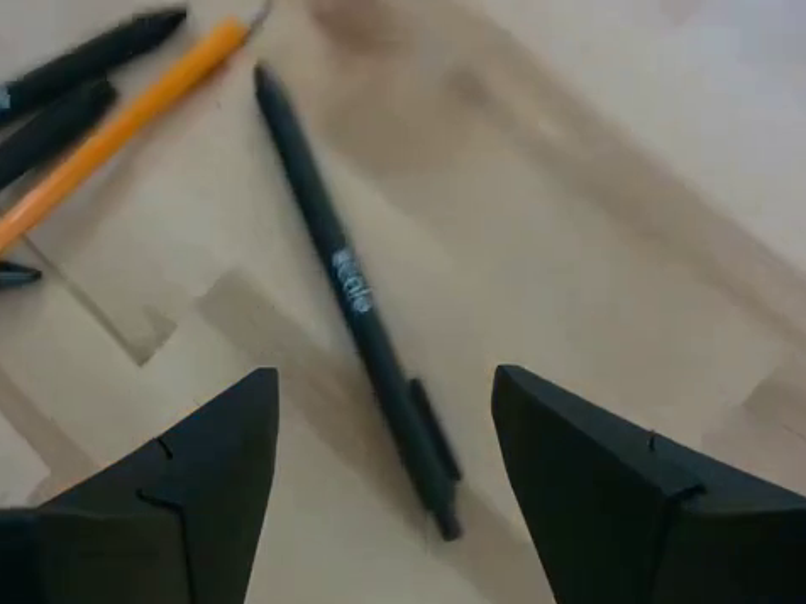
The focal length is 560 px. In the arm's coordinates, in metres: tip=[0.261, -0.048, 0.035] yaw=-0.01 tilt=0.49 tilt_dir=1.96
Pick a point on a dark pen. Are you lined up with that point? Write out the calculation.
Dark pen: pixel (422, 442)
Where the gripper would land: (419, 384)
Error right in the picture ≈ 0.001 m
Error up in the picture ≈ -0.016 m
Picture right, in the arm's axes = (cos(yaw), sin(yaw)) = (cos(-0.01), sin(-0.01)) = (1.000, -0.010)
Picture up, in the arm's axes = (-sin(yaw), cos(yaw)) = (0.010, 1.000)
Move = error right × picture right + error up × picture up = 0.001 × (1.000, -0.010) + (-0.016) × (0.010, 1.000) = (0.001, -0.016) m
Goal = tip + move = (0.261, -0.048) + (0.001, -0.016) = (0.262, -0.064) m
Distance to move = √(0.001² + (-0.016)²) = 0.016 m
Lined up (within 0.02 m)? 0.016 < 0.02, so yes
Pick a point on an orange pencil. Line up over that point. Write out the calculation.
Orange pencil: pixel (226, 39)
Where the gripper would land: (419, 384)
Error right in the picture ≈ -0.056 m
Error up in the picture ≈ 0.104 m
Picture right, in the arm's axes = (cos(yaw), sin(yaw)) = (cos(-0.01), sin(-0.01)) = (1.000, -0.010)
Picture up, in the arm's axes = (-sin(yaw), cos(yaw)) = (0.010, 1.000)
Move = error right × picture right + error up × picture up = -0.056 × (1.000, -0.010) + 0.104 × (0.010, 1.000) = (-0.055, 0.105) m
Goal = tip + move = (0.261, -0.048) + (-0.055, 0.105) = (0.206, 0.057) m
Distance to move = √((-0.055)² + 0.105²) = 0.119 m
Lined up before moving (within 0.02 m)? 0.119 ≥ 0.02, so no
